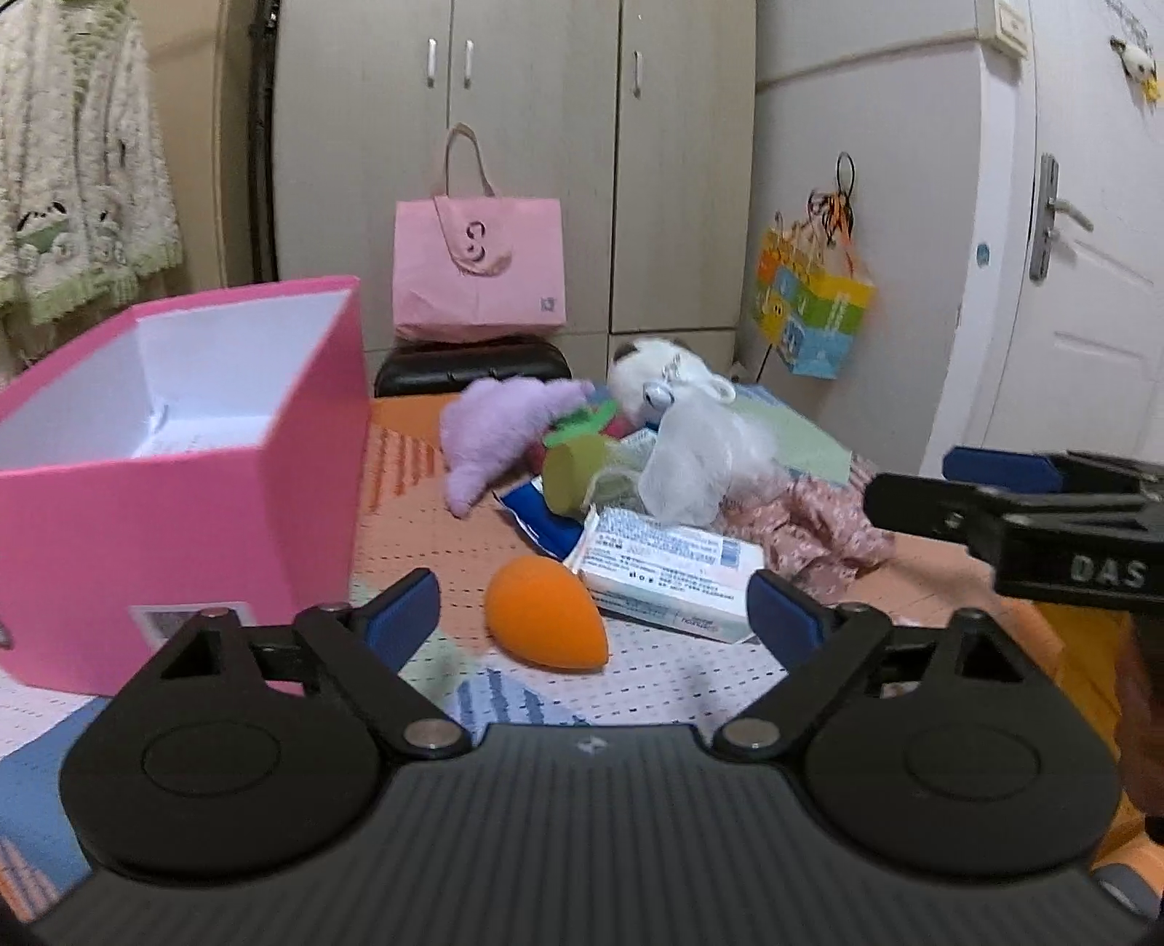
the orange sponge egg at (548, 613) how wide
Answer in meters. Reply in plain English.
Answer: The breadth of the orange sponge egg at (548, 613) is about 0.044 meters.
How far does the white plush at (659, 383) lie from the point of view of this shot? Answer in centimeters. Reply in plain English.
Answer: Relative to the camera, the white plush at (659, 383) sits at a depth of 33.3 centimeters.
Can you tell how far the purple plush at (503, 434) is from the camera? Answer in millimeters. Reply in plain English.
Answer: The estimated depth of the purple plush at (503, 434) from the camera is 303 millimeters.
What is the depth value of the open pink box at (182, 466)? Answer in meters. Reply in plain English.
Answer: The open pink box at (182, 466) has a depth from the camera of 0.116 meters.
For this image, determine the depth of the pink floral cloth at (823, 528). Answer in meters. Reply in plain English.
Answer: The range from the camera to the pink floral cloth at (823, 528) is 0.238 meters.
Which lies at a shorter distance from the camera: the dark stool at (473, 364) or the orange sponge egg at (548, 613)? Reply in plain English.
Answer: Of the dark stool at (473, 364) and the orange sponge egg at (548, 613), the one in front from the camera's view is the orange sponge egg.
